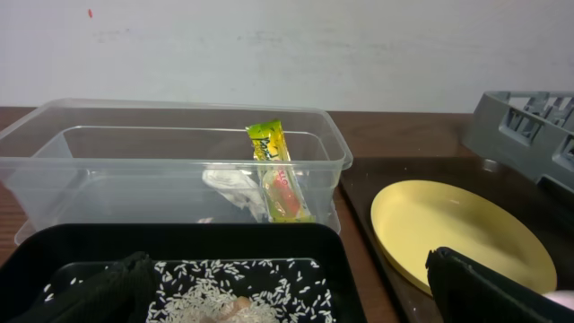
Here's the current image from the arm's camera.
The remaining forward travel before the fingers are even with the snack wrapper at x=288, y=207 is 17.0 centimetres.
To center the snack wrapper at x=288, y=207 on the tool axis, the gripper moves 0.1 centimetres to the left and 9.7 centimetres down.
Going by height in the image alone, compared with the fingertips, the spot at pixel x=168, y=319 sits lower.
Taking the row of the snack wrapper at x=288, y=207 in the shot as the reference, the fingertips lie below it.
